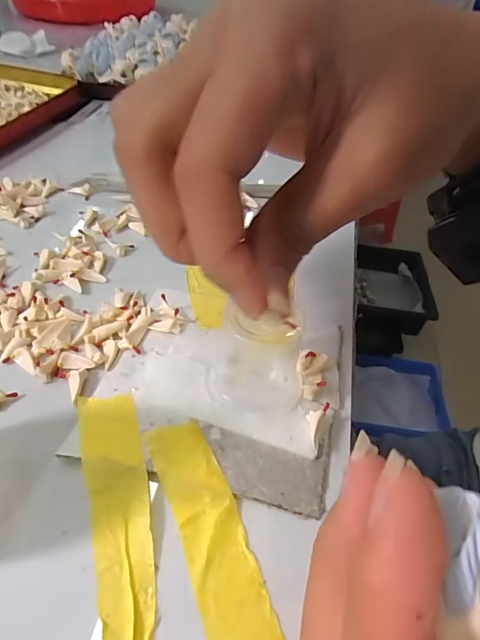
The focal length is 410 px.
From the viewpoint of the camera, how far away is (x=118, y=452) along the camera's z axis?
0.135m

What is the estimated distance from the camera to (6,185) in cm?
26.2

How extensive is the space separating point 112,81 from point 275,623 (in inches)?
16.13

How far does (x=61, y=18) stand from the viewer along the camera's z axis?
0.560 metres

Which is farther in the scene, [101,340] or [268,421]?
[101,340]

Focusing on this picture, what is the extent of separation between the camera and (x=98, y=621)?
0.103m

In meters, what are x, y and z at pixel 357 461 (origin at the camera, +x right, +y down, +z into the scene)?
(0.025, 0.031, 0.086)

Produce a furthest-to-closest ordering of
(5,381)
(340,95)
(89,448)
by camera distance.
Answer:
1. (5,381)
2. (89,448)
3. (340,95)

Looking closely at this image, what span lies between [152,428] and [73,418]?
3.0cm

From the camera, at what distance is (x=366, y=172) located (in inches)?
4.41

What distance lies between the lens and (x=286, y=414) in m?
0.149

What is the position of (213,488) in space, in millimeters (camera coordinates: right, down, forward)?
(-9, 56, 129)

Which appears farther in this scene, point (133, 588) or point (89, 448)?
point (89, 448)

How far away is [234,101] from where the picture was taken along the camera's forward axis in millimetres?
99

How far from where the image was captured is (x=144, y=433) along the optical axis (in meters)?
0.141

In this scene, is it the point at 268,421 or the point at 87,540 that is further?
the point at 268,421

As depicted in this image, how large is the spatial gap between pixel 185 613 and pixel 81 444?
6.4cm

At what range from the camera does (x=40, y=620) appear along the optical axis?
4.01 inches

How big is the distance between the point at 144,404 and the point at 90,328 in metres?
0.046

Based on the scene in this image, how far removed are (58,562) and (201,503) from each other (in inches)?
1.76

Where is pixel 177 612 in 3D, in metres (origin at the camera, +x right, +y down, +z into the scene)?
(-0.017, 0.081, 0.105)

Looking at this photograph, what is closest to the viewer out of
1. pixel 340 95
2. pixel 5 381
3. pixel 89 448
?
pixel 340 95

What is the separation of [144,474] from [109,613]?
3.9 cm
